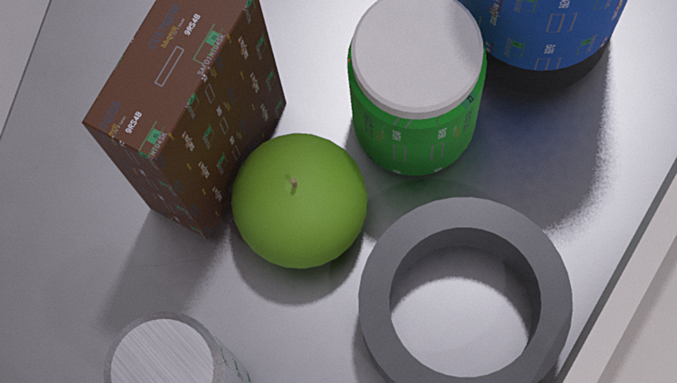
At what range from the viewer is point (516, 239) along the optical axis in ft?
2.22

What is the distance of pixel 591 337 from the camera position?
63.8 centimetres

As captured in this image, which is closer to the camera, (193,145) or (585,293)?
(193,145)

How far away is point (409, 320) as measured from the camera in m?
0.72

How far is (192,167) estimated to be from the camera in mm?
630

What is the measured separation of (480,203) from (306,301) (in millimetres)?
112

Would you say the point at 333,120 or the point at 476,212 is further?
the point at 333,120

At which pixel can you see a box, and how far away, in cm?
(190, 105), 58.0 cm

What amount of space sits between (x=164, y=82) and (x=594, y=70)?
0.905ft

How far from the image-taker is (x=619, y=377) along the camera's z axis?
0.70 metres

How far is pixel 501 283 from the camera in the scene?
2.366 feet

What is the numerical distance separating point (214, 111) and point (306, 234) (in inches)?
3.53

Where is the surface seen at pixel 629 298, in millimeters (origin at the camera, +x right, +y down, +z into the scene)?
(139, 51, 641)

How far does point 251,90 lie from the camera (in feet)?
2.17

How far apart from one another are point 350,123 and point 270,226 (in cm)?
10.0

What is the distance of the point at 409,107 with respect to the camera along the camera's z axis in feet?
2.05

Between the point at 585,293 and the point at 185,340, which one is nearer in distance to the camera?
the point at 185,340

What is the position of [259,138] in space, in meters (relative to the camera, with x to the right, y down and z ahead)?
(-0.043, -0.029, 0.730)
